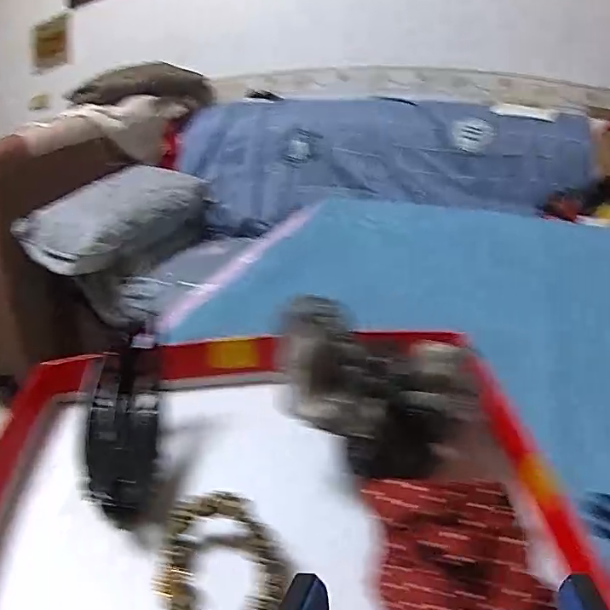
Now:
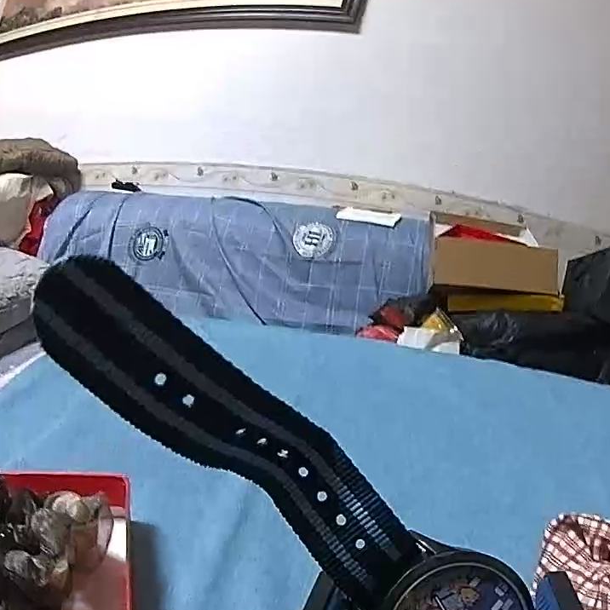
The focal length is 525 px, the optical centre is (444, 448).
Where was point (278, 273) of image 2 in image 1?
[440, 167]
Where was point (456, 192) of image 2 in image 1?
[605, 87]
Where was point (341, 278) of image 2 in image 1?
[504, 171]
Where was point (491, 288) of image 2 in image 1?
out of view
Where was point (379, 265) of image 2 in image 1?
[541, 158]
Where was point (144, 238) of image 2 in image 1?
[295, 141]
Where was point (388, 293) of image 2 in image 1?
[553, 185]
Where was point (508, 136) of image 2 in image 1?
out of view
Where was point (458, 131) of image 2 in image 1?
[603, 29]
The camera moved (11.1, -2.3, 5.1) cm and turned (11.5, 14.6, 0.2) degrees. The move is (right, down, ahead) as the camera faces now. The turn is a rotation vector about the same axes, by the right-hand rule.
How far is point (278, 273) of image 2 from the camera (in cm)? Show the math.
In image 1: (440, 167)
Lens distortion: too large to triangulate
Depth by eye ~ 149.9 cm
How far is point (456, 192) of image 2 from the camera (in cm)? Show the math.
In image 1: (605, 87)
Lens distortion: too large to triangulate
Depth by eye ~ 170.1 cm
